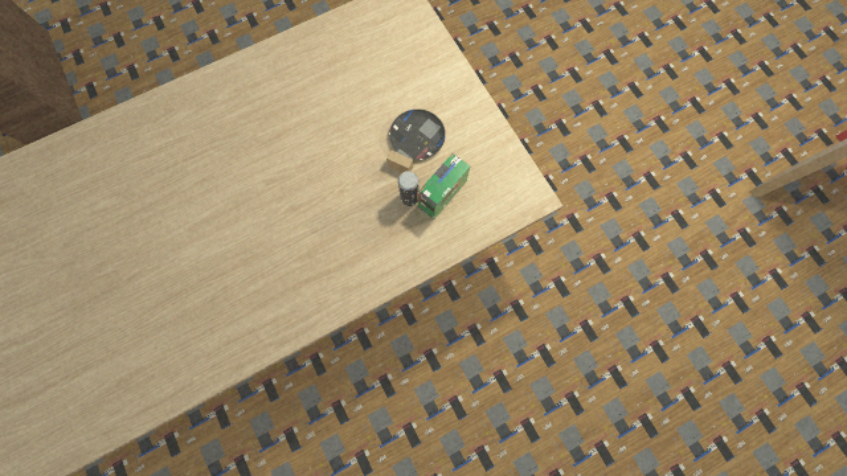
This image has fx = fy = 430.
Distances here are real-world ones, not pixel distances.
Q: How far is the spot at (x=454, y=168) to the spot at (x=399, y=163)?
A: 0.17 meters
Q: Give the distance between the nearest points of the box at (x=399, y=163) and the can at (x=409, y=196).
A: 0.04 meters
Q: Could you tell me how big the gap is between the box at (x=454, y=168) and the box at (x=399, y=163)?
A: 0.08 meters
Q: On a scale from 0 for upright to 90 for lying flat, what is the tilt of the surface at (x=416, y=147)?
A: 90°
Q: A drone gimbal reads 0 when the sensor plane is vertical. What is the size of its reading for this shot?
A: 76°
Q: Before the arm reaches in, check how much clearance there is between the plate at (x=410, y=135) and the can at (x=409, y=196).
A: 0.08 meters
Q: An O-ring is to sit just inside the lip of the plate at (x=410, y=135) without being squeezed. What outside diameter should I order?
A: 0.16 meters
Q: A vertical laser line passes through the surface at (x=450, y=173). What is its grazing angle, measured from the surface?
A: 89°
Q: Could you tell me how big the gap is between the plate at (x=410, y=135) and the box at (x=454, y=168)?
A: 0.06 meters
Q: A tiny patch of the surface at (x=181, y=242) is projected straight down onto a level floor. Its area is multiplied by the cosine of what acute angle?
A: 0°
